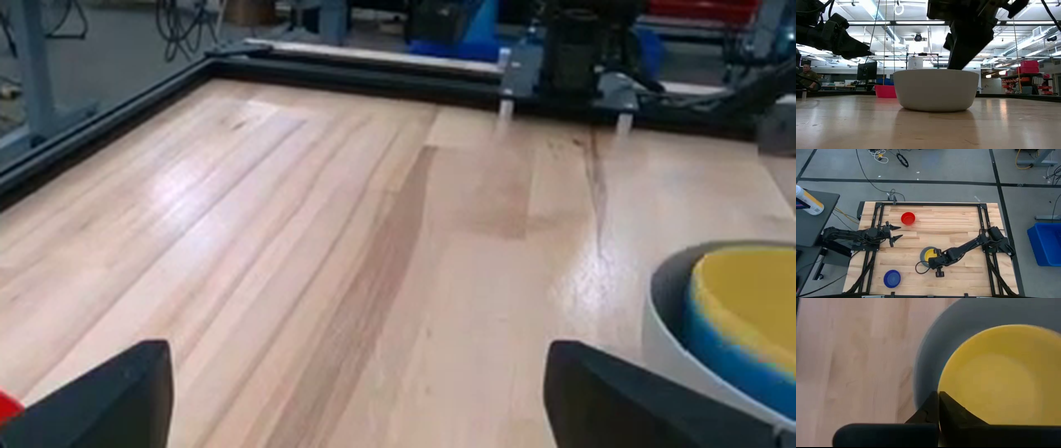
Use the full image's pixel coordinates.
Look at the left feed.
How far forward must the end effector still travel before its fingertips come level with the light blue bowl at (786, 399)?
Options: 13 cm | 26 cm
13 cm

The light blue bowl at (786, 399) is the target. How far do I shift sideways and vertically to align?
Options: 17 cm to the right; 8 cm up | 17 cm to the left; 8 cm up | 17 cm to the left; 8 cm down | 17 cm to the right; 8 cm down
17 cm to the right; 8 cm down

